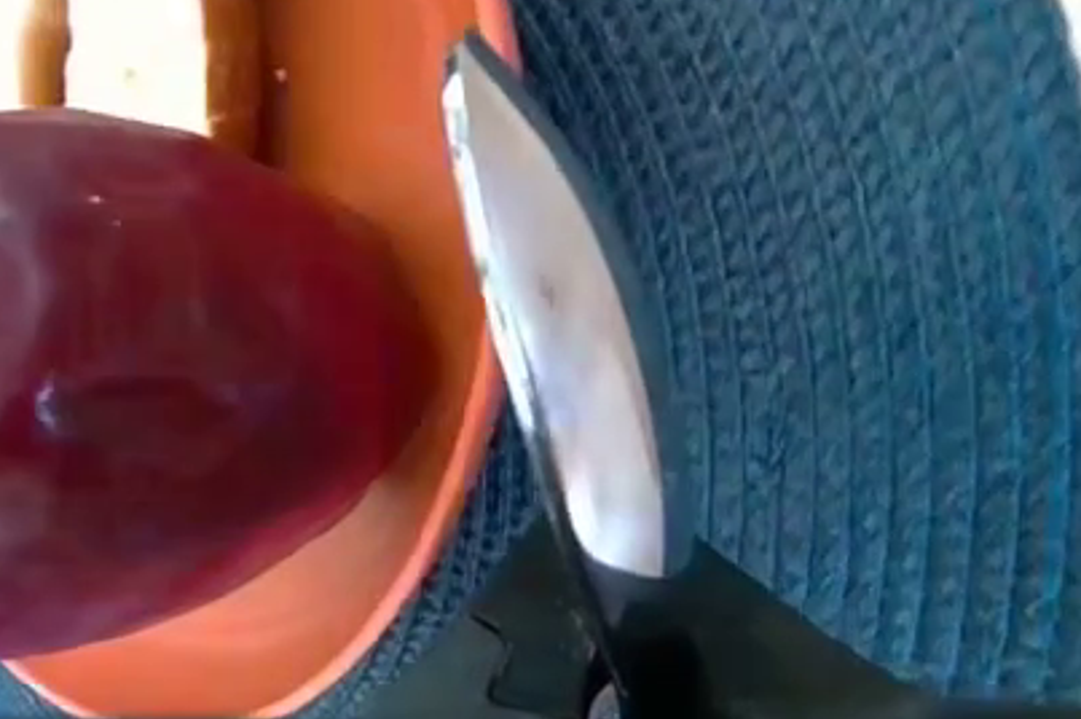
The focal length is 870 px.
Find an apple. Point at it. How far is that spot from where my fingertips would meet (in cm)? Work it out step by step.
Where the fingertips would meet: at (589, 540), depth ≈ 10.9 cm
Apple: at (116, 325), depth ≈ 9.4 cm
Forward = object depth - fingertip depth = 9.4 - 10.9 = -1.5 cm
Right of the fingertips ≈ -5.2 cm
Down from the fingertips ≈ -2.6 cm
Distance = sqrt(forward^2 + right^2 + down^2) = sqrt((-1.5)^2 + (-5.2)^2 + (-2.6)^2) = 6.0 cm
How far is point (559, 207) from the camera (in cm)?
7.4
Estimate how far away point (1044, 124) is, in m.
0.103
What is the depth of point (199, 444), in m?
0.100
